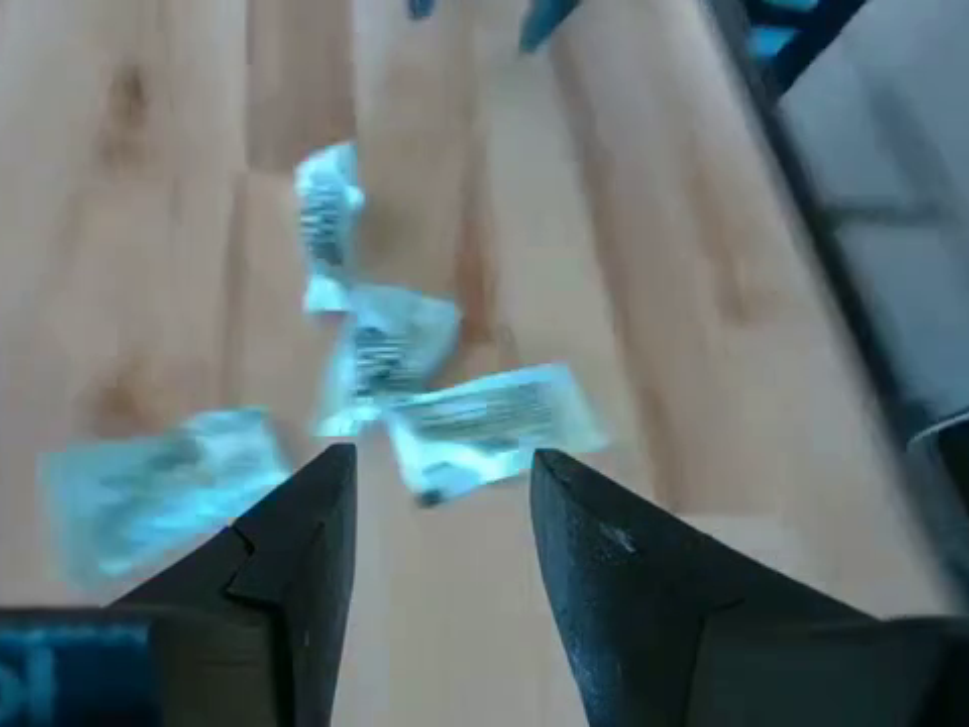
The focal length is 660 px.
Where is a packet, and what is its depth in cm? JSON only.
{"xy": [467, 431], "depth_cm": 19.5}
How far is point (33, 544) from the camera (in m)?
0.160
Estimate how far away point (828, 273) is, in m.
0.268
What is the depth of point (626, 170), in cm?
27.1
